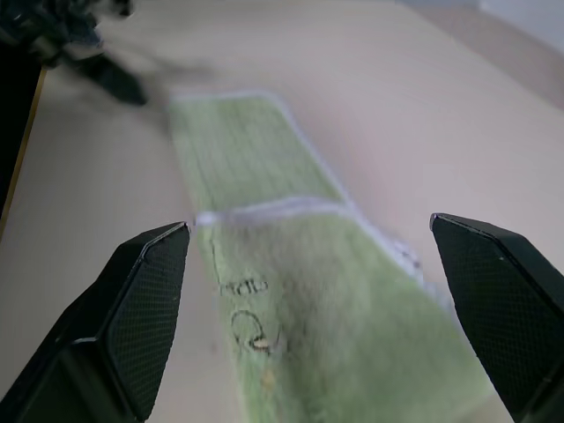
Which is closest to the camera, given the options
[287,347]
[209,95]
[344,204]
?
[287,347]

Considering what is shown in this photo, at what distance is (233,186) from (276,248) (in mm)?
68

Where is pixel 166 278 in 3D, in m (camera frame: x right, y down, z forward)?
(-0.027, 0.016, 0.083)

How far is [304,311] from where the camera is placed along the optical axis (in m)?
0.204

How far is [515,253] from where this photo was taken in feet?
0.229

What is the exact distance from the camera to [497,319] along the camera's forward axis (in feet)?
0.237

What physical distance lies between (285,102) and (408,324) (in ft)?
0.833

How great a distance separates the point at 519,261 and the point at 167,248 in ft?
0.251

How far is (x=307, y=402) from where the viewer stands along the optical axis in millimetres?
171

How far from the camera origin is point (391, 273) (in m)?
0.228

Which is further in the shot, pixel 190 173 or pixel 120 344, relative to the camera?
pixel 190 173

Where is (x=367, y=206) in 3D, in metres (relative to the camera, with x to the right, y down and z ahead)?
(0.068, -0.004, 0.270)

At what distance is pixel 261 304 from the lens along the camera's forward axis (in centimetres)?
20.7

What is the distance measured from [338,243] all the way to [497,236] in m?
0.166

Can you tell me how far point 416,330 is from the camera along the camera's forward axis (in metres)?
0.200

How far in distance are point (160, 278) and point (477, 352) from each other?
0.245 feet

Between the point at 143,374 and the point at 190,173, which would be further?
the point at 190,173

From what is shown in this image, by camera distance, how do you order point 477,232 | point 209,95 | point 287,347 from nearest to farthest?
point 477,232 → point 287,347 → point 209,95

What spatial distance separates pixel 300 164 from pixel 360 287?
12.4cm

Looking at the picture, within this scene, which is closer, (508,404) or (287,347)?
(508,404)

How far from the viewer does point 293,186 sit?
0.910 feet

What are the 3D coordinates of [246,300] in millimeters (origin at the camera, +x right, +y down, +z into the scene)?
(-20, 54, 208)

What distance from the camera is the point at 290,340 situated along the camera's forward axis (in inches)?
7.58
